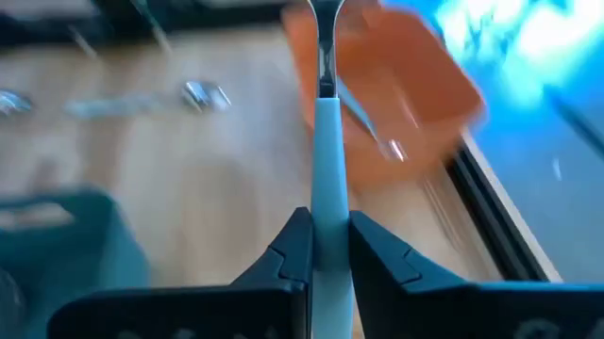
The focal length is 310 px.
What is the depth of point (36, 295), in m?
0.226
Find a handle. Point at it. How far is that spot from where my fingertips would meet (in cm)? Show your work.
Where the fingertips would meet: pixel (337, 221), depth ≈ 10.9 cm
Handle: pixel (332, 279), depth ≈ 9.1 cm
Ahead = object depth - fingertip depth = 9.1 - 10.9 = -1.8 cm
Right of the fingertips ≈ -0.3 cm
Down from the fingertips ≈ 1.4 cm
Straight-line distance = √(ahead² + right² + down²) = √((-1.8)² + (-0.3)² + 1.4²) = 2.3 cm
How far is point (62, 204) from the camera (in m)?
0.198
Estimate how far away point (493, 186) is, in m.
0.261
